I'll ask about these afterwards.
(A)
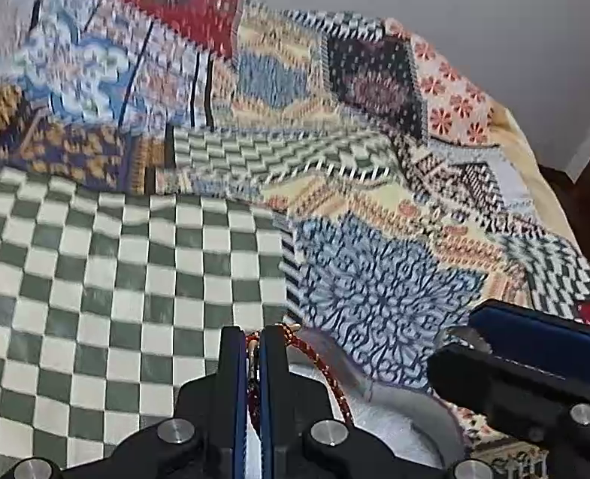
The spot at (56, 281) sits 19.2 cm from the camera.
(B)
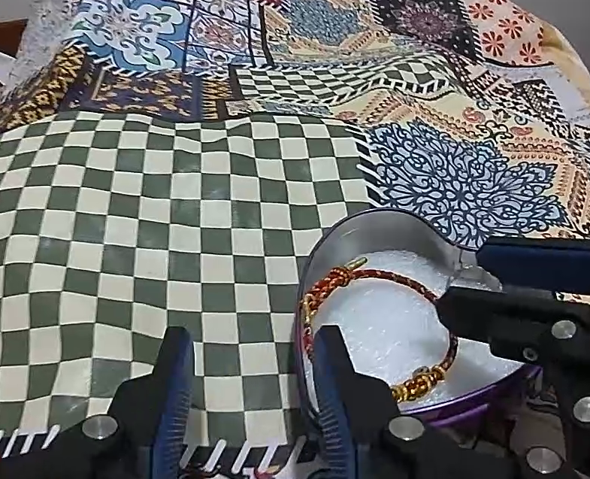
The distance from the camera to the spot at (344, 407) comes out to 8.7 cm.
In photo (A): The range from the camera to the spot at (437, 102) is 64.5 cm.
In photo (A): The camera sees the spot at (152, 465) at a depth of 7.0 cm.
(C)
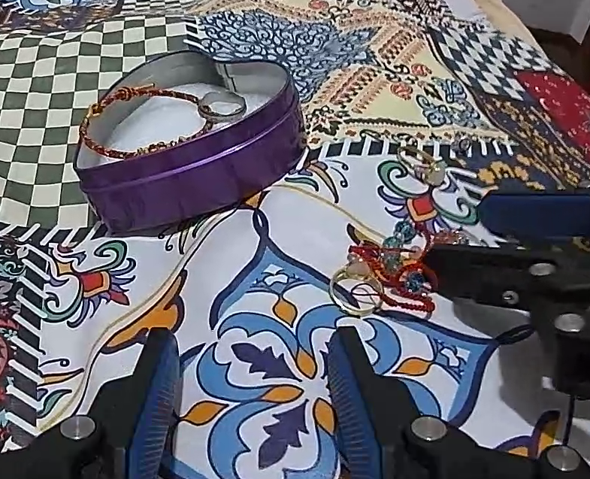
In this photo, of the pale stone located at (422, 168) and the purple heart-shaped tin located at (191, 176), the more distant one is the pale stone.
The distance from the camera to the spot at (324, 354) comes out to 13.5 cm.
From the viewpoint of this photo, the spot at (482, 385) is 12.6 cm away.
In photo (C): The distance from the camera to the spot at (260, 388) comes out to 12.3 cm.
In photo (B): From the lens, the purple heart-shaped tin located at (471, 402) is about 13.2 cm away.
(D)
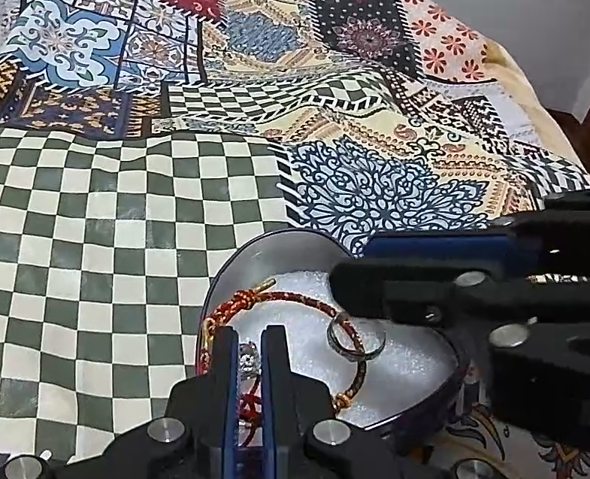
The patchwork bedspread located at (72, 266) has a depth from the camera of 18.9 cm.
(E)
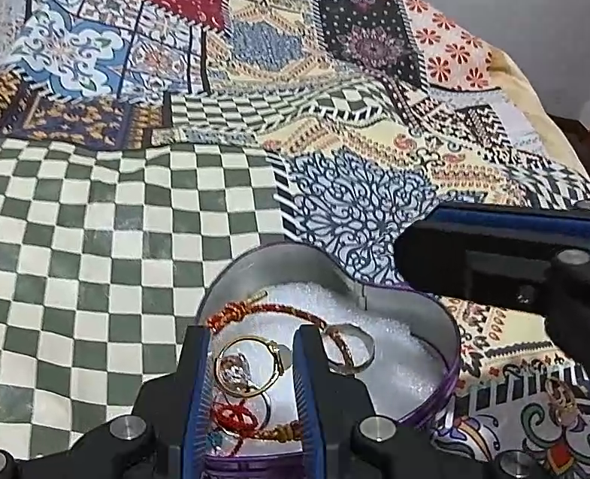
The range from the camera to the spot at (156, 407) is 8.7 cm.
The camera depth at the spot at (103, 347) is 17.9 cm.
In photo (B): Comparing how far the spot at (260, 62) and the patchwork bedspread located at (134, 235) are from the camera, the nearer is the patchwork bedspread located at (134, 235).
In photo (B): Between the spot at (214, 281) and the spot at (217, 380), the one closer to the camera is the spot at (217, 380).
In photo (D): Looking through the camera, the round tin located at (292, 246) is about 19.4 cm away.
